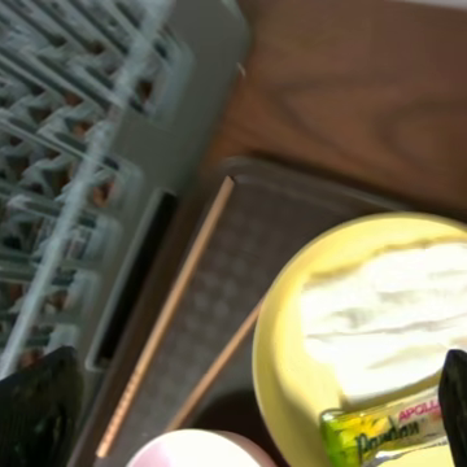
1. Find the gripper displacement, left-right and up-down in the camera view, that aligns it with the glossy yellow plate at pixel x=299, y=391.
Right: 2.9 cm; down: 14.9 cm
2. Please find the distance between the white napkin at pixel x=443, y=297 and the gripper's fingertips.
Around 19.3 cm
3. Moving forward 8 cm along where it's aimed, does the hand stay short of the glossy yellow plate at pixel x=299, y=391?
Yes
